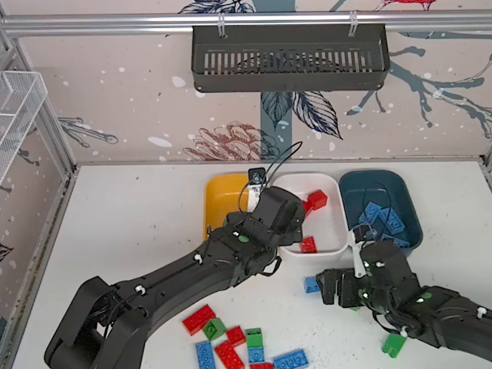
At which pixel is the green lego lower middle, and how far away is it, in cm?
(254, 335), 89.7 cm
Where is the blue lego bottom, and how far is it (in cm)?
(294, 361), 86.1 cm
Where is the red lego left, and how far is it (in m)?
(195, 323), 0.912 m
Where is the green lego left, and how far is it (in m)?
(215, 328), 0.898 m
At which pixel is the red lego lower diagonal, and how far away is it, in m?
(226, 354), 0.870 m
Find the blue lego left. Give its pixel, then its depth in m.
(207, 361), 0.870 m
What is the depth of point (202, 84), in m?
0.931
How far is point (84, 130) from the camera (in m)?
1.196
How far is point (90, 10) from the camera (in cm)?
95.2
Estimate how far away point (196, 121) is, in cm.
117.2
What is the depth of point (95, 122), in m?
1.177
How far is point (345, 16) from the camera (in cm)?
94.1
